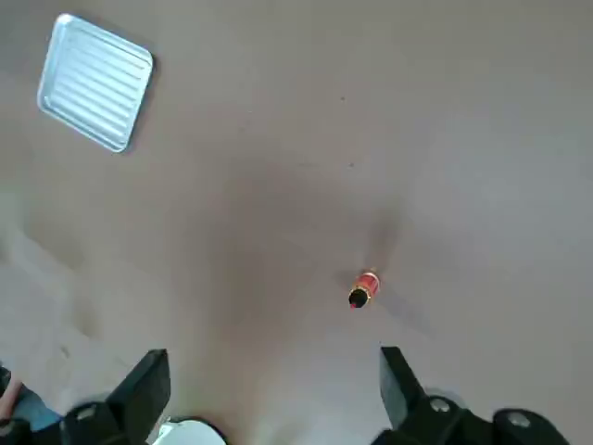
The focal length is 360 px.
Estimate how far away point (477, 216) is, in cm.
49.6
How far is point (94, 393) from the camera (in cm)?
78.3
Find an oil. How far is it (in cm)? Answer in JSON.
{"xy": [363, 287], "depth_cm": 47.8}
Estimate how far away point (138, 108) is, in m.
0.669
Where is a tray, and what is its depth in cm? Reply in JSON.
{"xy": [94, 82], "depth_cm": 70.1}
